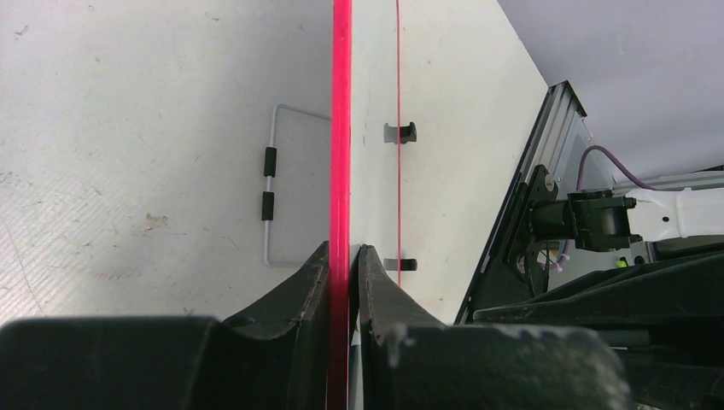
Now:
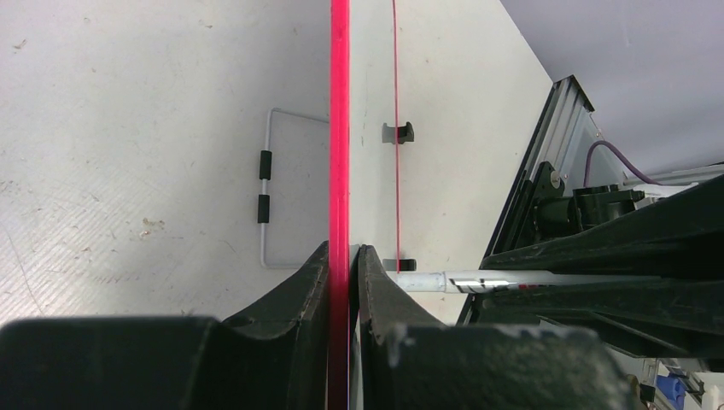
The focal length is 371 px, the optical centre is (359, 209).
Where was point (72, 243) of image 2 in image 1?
[74, 238]
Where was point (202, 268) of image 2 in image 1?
[206, 265]
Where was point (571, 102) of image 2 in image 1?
[565, 106]
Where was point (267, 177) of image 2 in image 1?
[272, 174]
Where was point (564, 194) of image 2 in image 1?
[558, 197]
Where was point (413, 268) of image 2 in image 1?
[414, 268]
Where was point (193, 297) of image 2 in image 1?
[196, 295]
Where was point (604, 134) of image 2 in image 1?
[594, 139]
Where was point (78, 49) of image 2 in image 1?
[81, 38]
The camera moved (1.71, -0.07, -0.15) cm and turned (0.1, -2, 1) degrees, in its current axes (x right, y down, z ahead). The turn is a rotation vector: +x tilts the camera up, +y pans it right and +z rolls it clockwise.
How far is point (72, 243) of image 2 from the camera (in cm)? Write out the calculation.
Same point in image 1: (74, 238)
Lens distortion: small
Corrected for the turn = (74, 238) rotated by (-0.1, 2, -1) degrees = (95, 243)
Parallax in x = 95 - 72 = 23 px
Pixels from centre = 95 - 359 = -264 px
Depth = (focal length * move right - pixels from centre * move ahead) / parallax = (371 * 1.71 - (-264) * (-0.15)) / 23 = (634.41 - 39.6) / 23 = 594.81 / 23 = 25.9 cm
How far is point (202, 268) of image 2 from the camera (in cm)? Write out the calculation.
Same point in image 1: (206, 265)
Lens distortion: small
Corrected for the turn = (206, 265) rotated by (-0.1, 2, -1) degrees = (222, 267)
Parallax in x = 222 - 202 = 20 px
Pixels from centre = 222 - 359 = -137 px
Depth = (focal length * move right - pixels from centre * move ahead) / parallax = (371 * 1.71 - (-137) * (-0.15)) / 20 = (634.41 - 20.55) / 20 = 613.86 / 20 = 30.7 cm
